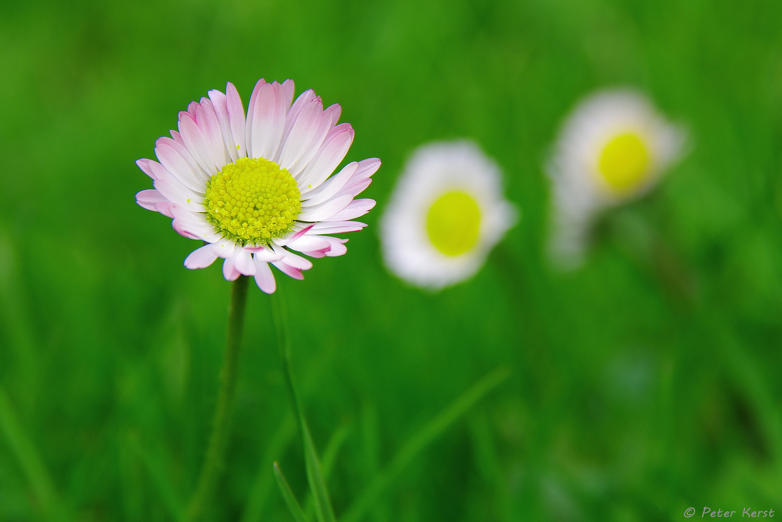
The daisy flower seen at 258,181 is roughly 1.9cm across.
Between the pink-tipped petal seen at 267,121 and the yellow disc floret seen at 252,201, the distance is 0.8cm.
